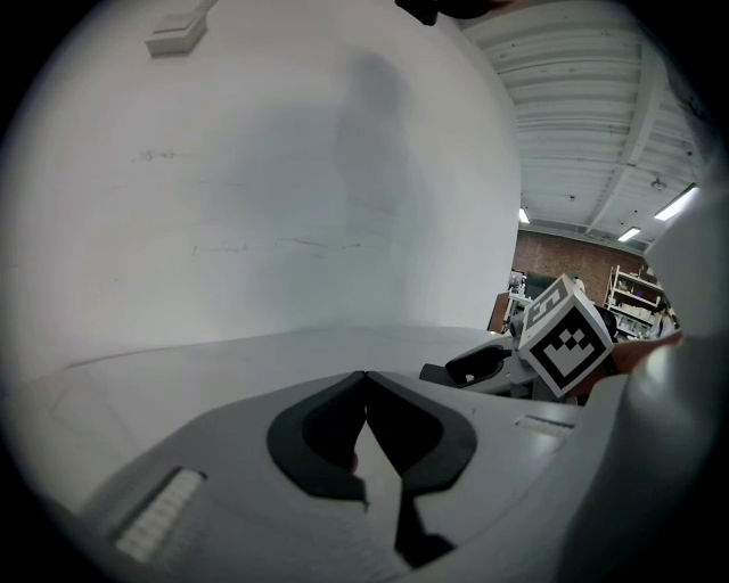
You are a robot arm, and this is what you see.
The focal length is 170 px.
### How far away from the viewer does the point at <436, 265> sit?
Around 0.529 meters.

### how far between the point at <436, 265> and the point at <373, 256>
Around 0.262 meters.

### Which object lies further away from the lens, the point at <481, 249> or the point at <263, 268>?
The point at <481, 249>.

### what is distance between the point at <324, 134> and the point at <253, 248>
Around 0.242 meters.

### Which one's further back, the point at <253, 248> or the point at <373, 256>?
The point at <373, 256>.

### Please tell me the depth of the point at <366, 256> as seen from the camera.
Around 0.373 meters.

